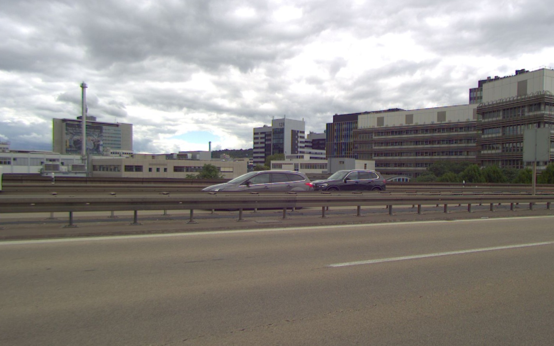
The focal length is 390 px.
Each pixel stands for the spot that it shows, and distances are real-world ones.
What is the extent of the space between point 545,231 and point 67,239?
36.0ft

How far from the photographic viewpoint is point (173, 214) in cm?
1054

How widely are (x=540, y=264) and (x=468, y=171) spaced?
74.1 metres

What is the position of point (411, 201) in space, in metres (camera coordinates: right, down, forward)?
(5.29, 1.09, 14.89)

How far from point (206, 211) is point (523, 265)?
788 cm

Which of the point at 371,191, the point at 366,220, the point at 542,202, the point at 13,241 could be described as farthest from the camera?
the point at 542,202

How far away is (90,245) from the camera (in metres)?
6.99

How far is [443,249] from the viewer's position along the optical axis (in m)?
7.03

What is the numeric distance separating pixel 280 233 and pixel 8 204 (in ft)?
18.1

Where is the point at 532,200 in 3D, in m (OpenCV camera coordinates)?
(12.26, 1.25, 17.78)

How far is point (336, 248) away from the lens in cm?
719

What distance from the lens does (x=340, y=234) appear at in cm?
856

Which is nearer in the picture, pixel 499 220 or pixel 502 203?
pixel 499 220

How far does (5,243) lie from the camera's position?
703 centimetres

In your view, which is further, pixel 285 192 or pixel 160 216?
pixel 285 192

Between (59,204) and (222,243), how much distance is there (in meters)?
3.83

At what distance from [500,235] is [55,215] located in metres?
10.7

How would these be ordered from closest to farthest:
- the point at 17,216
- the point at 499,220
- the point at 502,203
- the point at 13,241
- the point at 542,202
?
the point at 13,241 < the point at 17,216 < the point at 499,220 < the point at 502,203 < the point at 542,202

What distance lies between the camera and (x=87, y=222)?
29.6 ft

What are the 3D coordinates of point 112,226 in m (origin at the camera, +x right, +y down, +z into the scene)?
(-3.50, 1.11, 8.53)

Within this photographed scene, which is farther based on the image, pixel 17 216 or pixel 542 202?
pixel 542 202

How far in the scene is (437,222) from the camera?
34.8ft

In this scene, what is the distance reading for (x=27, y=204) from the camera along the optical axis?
329 inches
